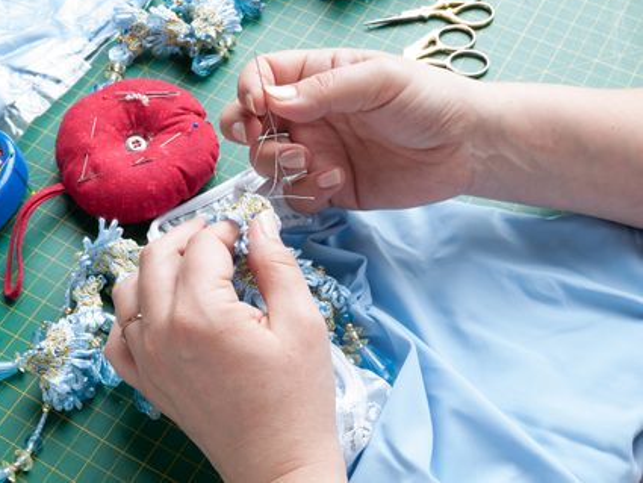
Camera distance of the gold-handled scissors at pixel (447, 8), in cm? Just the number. 77.1
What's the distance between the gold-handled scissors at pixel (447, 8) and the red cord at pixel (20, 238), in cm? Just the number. 29.8
